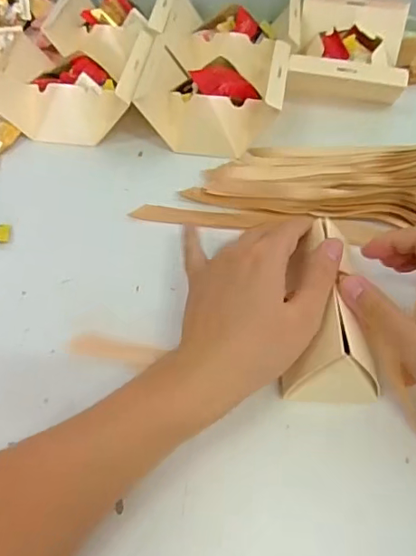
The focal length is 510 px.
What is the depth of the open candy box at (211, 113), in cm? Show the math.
Opposite edges: (133, 95), (284, 94)
Actual span: about 16.7 cm
Span in the image = sqrt((284 - 133)^2 + (95 - 94)^2) = 151 px
Distance = focal length * actual span / span in the image = 510 * 16.7 / 151 = 56.4 cm
